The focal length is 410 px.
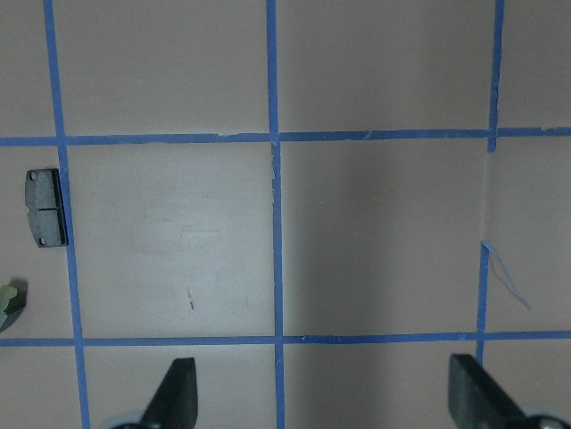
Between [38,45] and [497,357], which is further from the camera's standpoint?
[497,357]

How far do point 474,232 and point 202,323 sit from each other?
33.3 cm

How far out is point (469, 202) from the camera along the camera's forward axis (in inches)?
18.49

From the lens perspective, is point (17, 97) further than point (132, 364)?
No

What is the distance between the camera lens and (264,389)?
0.50 metres

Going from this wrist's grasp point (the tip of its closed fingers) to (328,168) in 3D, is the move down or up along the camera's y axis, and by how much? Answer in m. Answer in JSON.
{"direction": "up", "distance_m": 0.111}

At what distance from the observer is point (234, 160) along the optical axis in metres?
0.46

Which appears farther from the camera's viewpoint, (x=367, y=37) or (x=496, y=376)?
(x=496, y=376)

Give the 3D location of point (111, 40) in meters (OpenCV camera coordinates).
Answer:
(-0.189, -0.189, 0.445)

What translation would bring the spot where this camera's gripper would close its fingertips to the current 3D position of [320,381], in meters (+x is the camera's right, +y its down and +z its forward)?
(0.027, 0.143, 0.342)

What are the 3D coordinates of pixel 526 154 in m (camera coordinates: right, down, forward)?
(0.267, -0.069, 0.462)

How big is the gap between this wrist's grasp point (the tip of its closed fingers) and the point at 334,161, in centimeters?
32.8

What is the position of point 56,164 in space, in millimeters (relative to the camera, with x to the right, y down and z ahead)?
(-260, -58, 464)

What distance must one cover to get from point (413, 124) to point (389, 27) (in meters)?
0.11

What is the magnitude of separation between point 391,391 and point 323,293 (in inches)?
5.88

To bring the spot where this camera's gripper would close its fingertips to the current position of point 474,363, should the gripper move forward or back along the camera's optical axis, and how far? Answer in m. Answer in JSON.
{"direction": "back", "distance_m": 0.024}

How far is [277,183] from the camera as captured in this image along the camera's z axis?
467mm

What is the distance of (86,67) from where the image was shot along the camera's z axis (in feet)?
1.47

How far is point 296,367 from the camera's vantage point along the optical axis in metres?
0.50

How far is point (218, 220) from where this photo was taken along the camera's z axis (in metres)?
0.47

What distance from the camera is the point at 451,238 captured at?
47.6cm

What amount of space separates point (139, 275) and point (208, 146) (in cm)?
17.1

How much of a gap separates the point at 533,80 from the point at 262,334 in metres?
0.42

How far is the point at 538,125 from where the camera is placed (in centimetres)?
45.7

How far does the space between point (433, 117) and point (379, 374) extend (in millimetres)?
307
